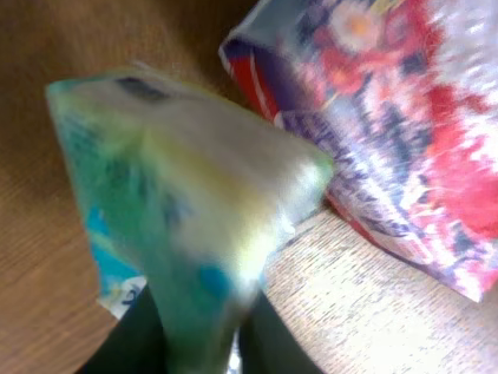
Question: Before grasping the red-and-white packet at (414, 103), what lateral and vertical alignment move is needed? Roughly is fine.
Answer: Right: 0.06 m, up: 0.04 m

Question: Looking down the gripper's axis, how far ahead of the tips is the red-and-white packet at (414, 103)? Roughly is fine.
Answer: 0.04 m

